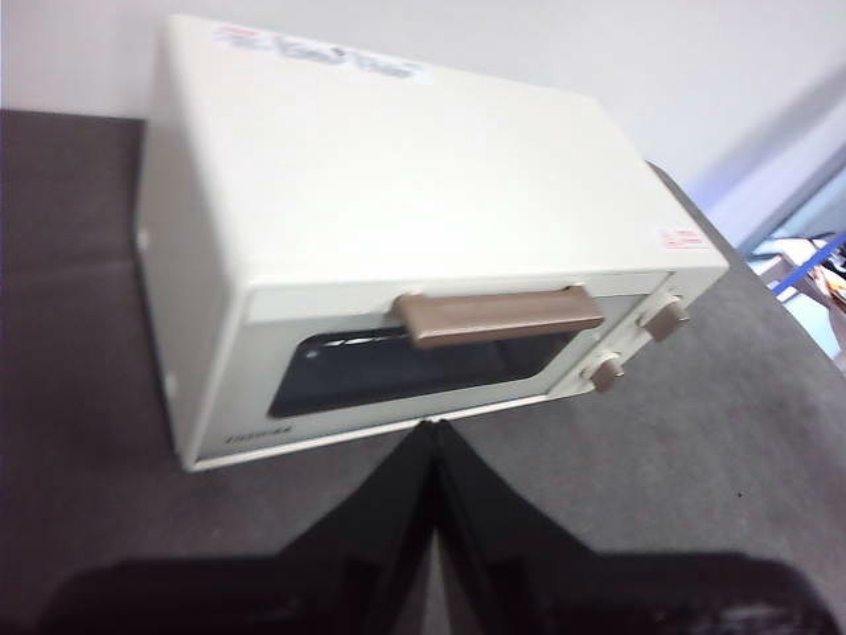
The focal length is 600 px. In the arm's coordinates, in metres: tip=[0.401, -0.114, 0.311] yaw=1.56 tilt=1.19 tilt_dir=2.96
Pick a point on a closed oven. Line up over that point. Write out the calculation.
Closed oven: at (398, 199)
Where the gripper would land: below the picture
Gap right in the picture ≈ 0.011 m
Gap up in the picture ≈ 0.209 m
Picture right, in the arm's axes = (cos(yaw), sin(yaw)) = (cos(1.56), sin(1.56)) = (0.011, 1.000)
Picture up, in the arm's axes = (-sin(yaw), cos(yaw)) = (-1.000, 0.011)
Move = gap right * picture right + gap up * picture up = 0.011 * (0.011, 1.000) + 0.209 * (-1.000, 0.011) = (-0.209, 0.013) m
Goal = tip + move = (0.401, -0.114) + (-0.209, 0.013) = (0.192, -0.101) m
Distance to move = sqrt((-0.209)^2 + 0.013^2) = 0.209 m
Already lined up (within 0.02 m)? 0.209 >= 0.02, so no
